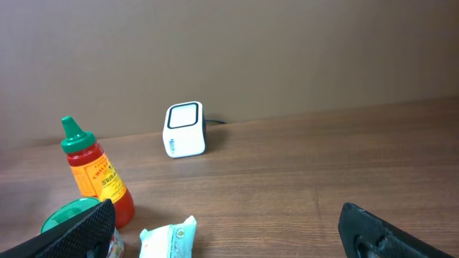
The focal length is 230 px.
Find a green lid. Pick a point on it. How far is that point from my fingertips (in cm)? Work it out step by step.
Where the fingertips would meet: at (226, 213), depth ~ 9.5 cm
Green lid: at (80, 139), depth ~ 30.3 cm
Forward = object depth - fingertip depth = 30.3 - 9.5 = 20.8 cm
Right of the fingertips ~ -19.2 cm
Down from the fingertips ~ -2.0 cm
Straight-line distance = sqrt(forward**2 + right**2 + down**2) = sqrt(20.8**2 + (-19.2)**2 + (-2.0)**2) = 28.4 cm
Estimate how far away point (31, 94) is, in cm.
67.6
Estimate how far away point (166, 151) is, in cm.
56.0
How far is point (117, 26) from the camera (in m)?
0.564
